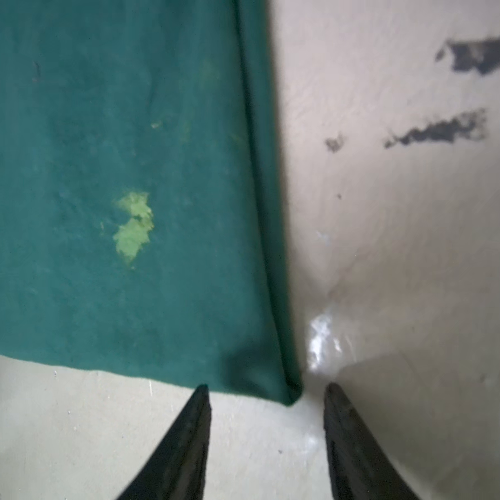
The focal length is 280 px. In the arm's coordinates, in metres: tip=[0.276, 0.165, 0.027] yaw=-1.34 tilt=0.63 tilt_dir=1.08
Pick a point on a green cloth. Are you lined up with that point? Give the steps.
Green cloth: pixel (101, 106)
Where the gripper would land if lowered straight down: (277, 391)
Offset right in the picture: about -0.075 m
Offset up in the picture: about 0.105 m
Picture right, in the arm's axes = (cos(yaw), sin(yaw)) = (cos(-1.34), sin(-1.34)) = (0.229, -0.973)
Picture up, in the arm's axes = (-sin(yaw), cos(yaw)) = (0.973, 0.229)
Move = offset right * picture right + offset up * picture up = -0.075 * (0.229, -0.973) + 0.105 * (0.973, 0.229) = (0.085, 0.097) m
Goal = tip + move = (0.276, 0.165) + (0.085, 0.097) = (0.361, 0.262) m
Distance to move = sqrt(0.085^2 + 0.097^2) = 0.129 m
Lined up (within 0.02 m)? 0.129 >= 0.02, so no
